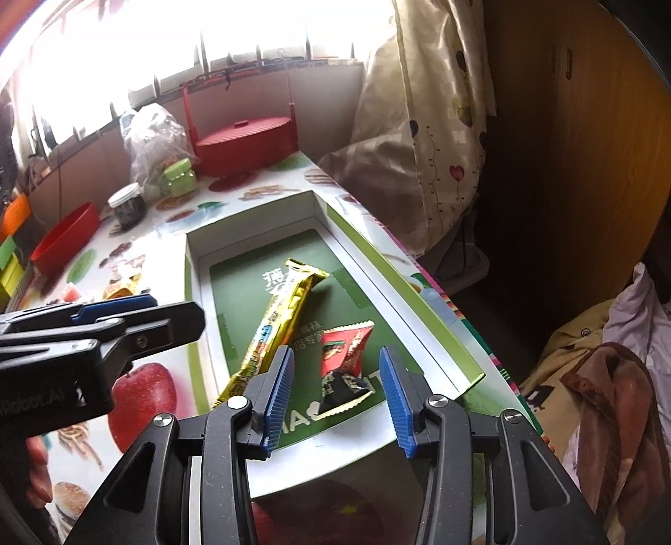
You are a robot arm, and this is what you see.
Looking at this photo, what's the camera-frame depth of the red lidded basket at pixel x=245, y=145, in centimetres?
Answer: 40.6 centimetres.
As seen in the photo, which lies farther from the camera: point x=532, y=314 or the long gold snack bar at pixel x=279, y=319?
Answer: Looks like point x=532, y=314.
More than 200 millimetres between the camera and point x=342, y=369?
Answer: No
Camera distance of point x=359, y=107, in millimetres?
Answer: Close to 601 millimetres.
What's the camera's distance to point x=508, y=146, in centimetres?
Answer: About 55.8 centimetres from the camera.
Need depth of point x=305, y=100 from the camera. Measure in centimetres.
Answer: Roughly 57.6 centimetres from the viewpoint.
